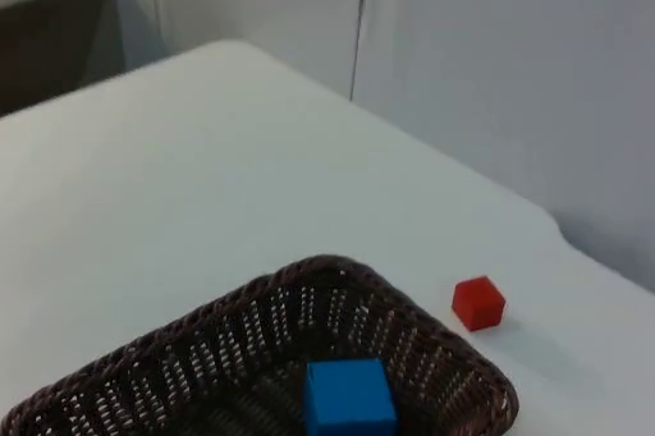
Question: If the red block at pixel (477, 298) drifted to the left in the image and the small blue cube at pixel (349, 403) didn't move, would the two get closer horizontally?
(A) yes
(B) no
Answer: A

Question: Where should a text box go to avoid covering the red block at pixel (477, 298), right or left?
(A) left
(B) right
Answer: A

